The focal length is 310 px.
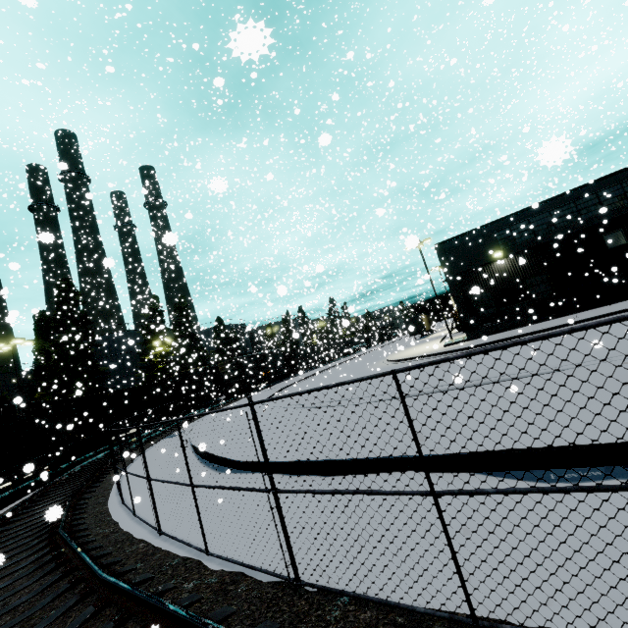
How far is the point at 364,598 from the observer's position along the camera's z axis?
3031mm

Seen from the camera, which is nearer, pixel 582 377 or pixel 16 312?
pixel 16 312

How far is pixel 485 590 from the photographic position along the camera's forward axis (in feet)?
9.17

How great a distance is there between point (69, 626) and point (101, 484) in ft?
33.8

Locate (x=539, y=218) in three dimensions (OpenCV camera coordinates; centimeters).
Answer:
(1572, -668, 2192)

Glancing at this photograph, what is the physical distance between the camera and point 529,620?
95.3 inches

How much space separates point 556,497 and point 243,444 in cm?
936

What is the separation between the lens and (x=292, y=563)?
354cm

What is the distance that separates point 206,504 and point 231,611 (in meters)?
4.06

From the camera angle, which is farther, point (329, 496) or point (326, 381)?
point (326, 381)

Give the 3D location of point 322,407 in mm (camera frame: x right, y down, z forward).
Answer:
(368, 4138, 13867)

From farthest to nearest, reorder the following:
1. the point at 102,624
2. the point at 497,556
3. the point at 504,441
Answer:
the point at 504,441 > the point at 102,624 > the point at 497,556

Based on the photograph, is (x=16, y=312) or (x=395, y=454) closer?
(x=395, y=454)

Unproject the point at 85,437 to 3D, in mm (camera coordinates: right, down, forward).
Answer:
(-16257, 8775, 22375)

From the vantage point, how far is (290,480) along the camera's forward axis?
700 cm

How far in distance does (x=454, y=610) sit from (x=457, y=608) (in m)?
0.14

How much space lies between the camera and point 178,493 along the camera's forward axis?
8500 mm

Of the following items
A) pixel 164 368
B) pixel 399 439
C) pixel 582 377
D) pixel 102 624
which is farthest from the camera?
pixel 164 368

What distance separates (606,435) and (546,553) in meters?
2.52

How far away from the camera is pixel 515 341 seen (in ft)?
7.40

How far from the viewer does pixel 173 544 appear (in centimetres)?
551

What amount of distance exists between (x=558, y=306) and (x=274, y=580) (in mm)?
24930

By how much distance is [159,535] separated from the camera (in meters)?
6.02
